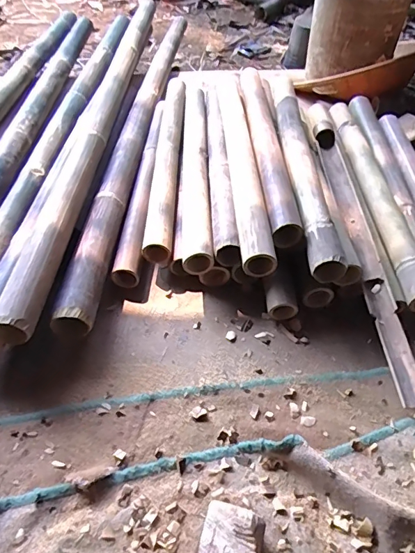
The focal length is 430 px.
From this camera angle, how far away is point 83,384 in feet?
2.250

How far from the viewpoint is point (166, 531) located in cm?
54.4

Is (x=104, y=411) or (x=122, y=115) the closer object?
(x=104, y=411)

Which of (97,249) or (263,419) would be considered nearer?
(263,419)

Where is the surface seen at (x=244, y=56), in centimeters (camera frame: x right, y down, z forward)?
(17.3, -104.0, 205.6)

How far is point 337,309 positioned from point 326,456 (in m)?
0.293

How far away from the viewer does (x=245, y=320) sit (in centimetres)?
77.3

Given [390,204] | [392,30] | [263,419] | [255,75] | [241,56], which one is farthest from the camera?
[241,56]

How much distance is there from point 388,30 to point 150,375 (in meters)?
1.170

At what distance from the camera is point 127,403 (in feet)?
2.168

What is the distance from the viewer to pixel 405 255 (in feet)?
2.560

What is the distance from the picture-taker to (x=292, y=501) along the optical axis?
0.568 metres

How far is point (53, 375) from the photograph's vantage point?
70.2 centimetres

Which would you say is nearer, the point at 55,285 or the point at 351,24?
the point at 55,285

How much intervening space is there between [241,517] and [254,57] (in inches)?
80.02

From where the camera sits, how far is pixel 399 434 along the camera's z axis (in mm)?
628

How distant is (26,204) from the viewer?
88.0 centimetres

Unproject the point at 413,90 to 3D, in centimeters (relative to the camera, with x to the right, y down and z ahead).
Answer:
(64.3, -58.2, 135.8)

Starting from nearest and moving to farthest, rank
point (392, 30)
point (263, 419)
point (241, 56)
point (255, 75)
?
point (263, 419), point (255, 75), point (392, 30), point (241, 56)

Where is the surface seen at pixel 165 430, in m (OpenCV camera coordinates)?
(-0.062, 0.225, 0.635)

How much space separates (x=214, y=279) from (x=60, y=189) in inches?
13.48

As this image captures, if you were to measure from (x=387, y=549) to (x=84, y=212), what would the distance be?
74.4cm

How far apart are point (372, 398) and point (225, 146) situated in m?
0.582
